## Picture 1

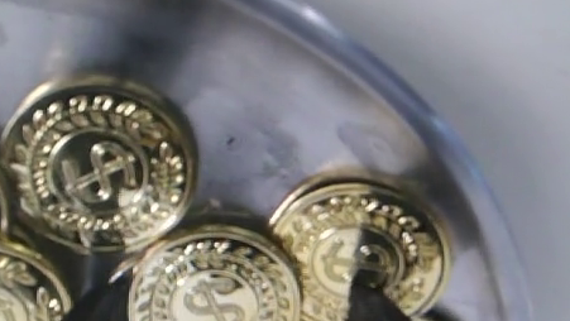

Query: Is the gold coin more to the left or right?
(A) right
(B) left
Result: (B)
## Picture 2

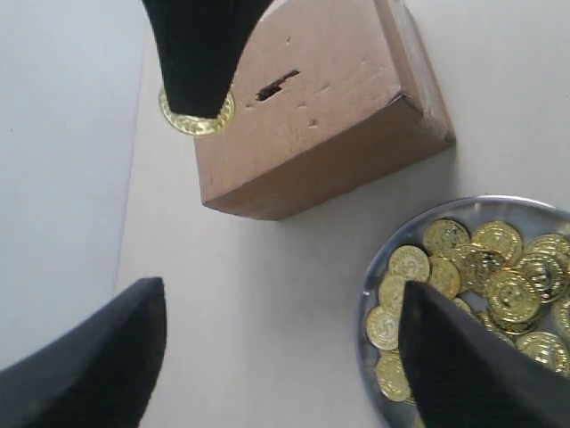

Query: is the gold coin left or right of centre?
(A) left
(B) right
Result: (B)
